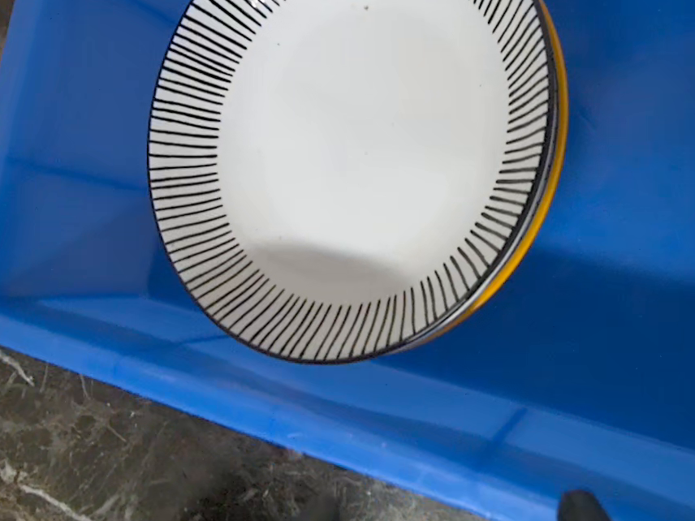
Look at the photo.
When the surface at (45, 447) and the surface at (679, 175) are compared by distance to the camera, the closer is the surface at (679, 175).
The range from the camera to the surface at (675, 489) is 172 mm.
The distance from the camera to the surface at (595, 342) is 235 mm.
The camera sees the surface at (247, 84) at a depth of 298 mm.
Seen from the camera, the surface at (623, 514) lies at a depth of 150 mm.
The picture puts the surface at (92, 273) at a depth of 335 mm.
